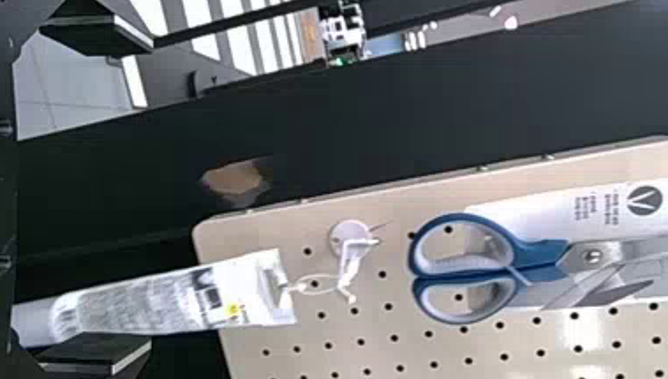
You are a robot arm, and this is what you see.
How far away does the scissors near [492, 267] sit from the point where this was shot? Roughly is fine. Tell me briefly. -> Around 8 inches.
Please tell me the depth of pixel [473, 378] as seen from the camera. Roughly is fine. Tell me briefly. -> Approximately 13 inches.
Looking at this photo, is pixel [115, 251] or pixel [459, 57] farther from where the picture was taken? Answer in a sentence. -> Pixel [115, 251] lies farther out.
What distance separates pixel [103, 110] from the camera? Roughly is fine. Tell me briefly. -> Approximately 68 inches.
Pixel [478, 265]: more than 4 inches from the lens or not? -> yes
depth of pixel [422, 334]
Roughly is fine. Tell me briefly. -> Somewhere near 13 inches.
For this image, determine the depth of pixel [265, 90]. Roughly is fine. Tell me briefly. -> About 13 inches from the camera.
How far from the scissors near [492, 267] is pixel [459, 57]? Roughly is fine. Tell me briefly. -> Close to 7 inches.
